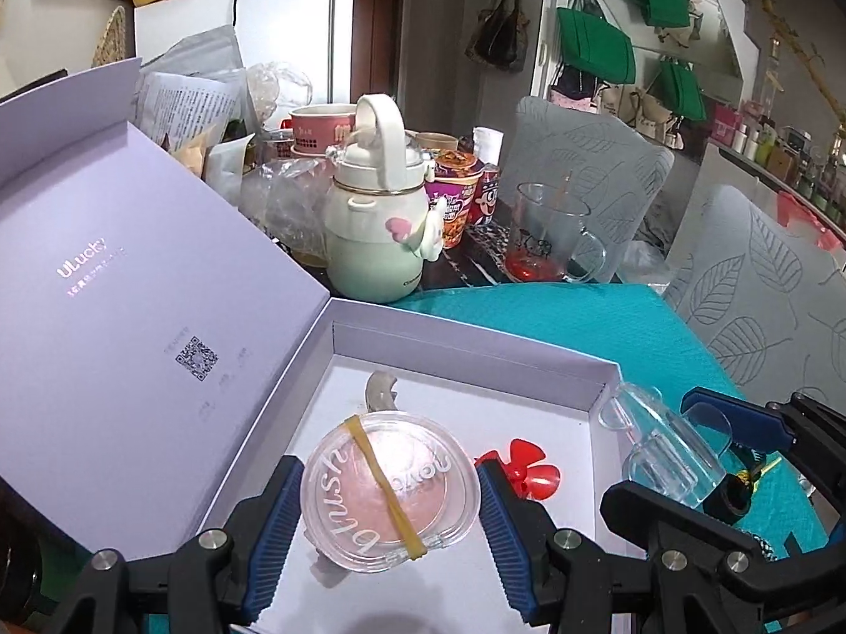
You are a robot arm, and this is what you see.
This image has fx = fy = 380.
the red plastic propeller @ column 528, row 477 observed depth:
21 centimetres
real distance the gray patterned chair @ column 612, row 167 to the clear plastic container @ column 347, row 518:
81 centimetres
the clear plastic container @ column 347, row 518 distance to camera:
10 centimetres
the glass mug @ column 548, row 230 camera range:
36 centimetres
